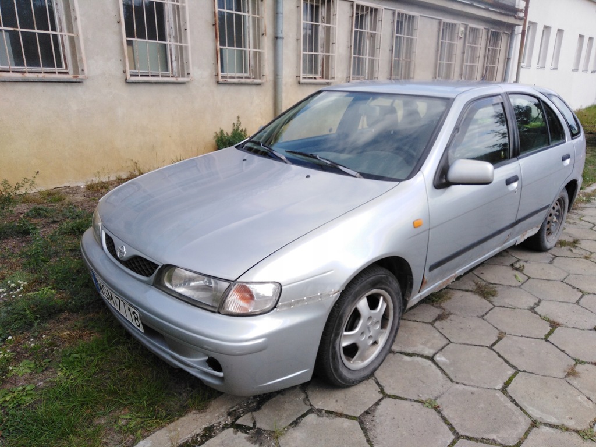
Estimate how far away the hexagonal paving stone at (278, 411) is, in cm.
223.0
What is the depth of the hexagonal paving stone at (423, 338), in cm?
285.9
